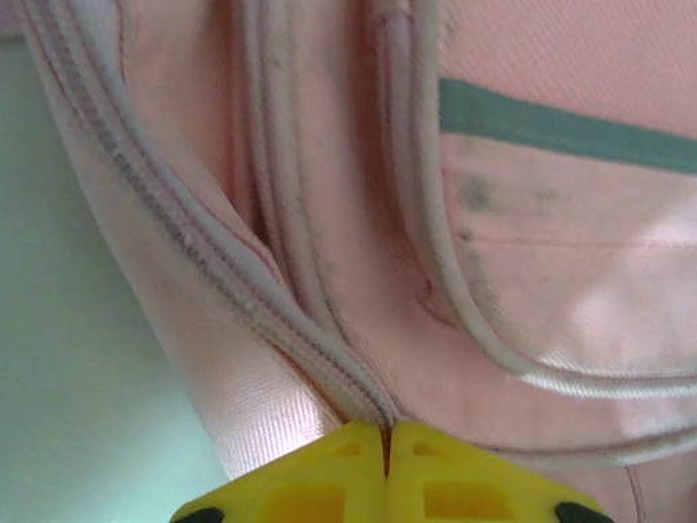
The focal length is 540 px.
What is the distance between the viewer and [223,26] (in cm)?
9.4

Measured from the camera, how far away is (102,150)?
0.265ft

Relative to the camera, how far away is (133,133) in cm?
8.0

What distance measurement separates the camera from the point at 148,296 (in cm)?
9.6

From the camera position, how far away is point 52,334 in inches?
4.49

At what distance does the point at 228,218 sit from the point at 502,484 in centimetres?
5.7

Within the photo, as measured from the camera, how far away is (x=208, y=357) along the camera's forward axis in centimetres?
10.0

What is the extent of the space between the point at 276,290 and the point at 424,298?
4.0 cm

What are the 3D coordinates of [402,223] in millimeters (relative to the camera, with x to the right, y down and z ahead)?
(11, -8, 111)

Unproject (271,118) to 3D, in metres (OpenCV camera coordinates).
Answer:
(-0.014, -0.025, 0.094)

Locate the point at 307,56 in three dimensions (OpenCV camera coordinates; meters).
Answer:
(-0.007, -0.037, 0.096)

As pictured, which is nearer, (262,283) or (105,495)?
(262,283)

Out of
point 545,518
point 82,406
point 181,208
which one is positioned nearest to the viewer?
point 545,518

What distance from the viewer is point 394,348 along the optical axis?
0.371 ft

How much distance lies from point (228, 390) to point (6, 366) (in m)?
0.047

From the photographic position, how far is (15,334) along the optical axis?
0.111 meters

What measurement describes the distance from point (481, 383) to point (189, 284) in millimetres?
71

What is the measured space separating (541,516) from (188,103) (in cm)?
8.2

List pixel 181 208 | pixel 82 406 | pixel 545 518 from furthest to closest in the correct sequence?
pixel 82 406, pixel 181 208, pixel 545 518

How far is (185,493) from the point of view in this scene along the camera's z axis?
136 millimetres

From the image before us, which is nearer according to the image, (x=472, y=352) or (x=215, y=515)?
(x=215, y=515)
